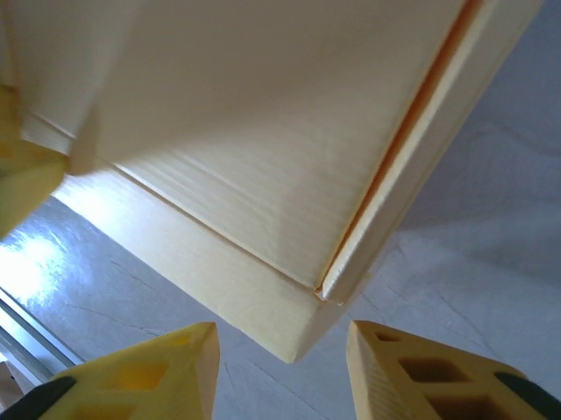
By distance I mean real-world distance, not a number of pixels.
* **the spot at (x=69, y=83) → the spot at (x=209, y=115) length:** 6.0 centimeters
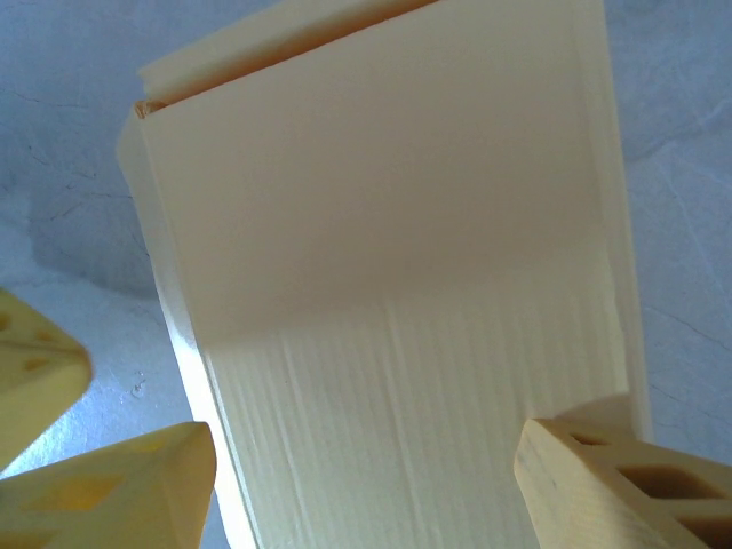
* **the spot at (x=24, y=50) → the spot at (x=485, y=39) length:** 18.7 centimeters
